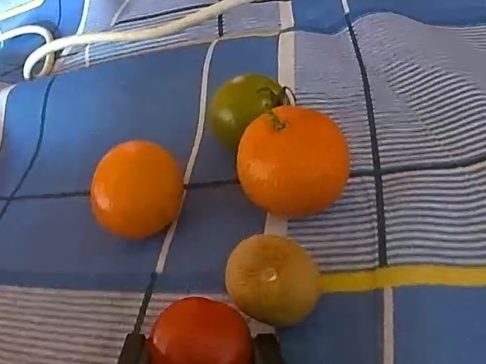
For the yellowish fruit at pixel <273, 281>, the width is 3 cm.
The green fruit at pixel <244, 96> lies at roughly 17 cm from the camera.
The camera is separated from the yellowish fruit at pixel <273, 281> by 12 cm.
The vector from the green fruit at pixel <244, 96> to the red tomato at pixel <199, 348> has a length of 10 cm.
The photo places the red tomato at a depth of 11 cm.
